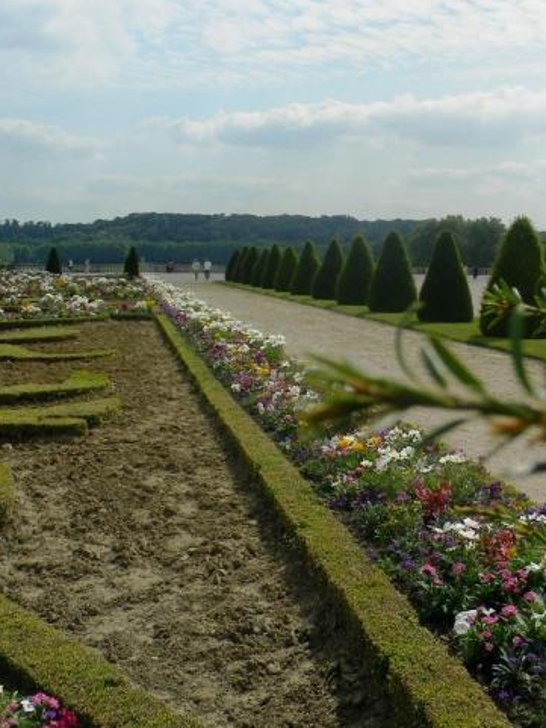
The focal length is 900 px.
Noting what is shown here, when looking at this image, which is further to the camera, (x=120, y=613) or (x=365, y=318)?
(x=365, y=318)

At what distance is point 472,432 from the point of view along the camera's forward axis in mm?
9078

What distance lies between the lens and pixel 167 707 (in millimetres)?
3880

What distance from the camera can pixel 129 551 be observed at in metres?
5.86

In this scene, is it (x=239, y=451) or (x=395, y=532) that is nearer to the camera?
(x=395, y=532)

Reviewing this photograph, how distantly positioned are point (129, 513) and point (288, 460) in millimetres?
1572

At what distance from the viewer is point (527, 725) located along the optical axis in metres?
3.57

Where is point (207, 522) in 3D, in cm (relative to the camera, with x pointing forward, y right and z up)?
(641, -44, -110)

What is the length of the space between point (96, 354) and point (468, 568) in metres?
9.88

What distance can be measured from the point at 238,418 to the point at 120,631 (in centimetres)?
451

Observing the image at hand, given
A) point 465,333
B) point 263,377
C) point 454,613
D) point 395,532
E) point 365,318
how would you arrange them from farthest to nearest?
1. point 365,318
2. point 465,333
3. point 263,377
4. point 395,532
5. point 454,613

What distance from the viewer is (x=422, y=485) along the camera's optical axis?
6139 mm

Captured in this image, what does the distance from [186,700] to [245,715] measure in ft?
0.94

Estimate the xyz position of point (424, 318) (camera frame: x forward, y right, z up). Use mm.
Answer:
(19568, 3330, 995)

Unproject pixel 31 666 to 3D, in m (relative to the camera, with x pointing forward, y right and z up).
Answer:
(4.18, -1.06, -1.33)

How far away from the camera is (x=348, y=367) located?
665 millimetres

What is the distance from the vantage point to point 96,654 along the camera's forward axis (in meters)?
4.34

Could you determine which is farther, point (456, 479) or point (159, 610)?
point (456, 479)

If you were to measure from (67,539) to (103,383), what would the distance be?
5.15 meters

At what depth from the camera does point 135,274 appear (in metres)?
41.1

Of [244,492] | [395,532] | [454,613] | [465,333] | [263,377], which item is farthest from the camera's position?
[465,333]

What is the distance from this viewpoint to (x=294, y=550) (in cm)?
578

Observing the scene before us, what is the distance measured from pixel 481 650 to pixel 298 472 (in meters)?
3.22
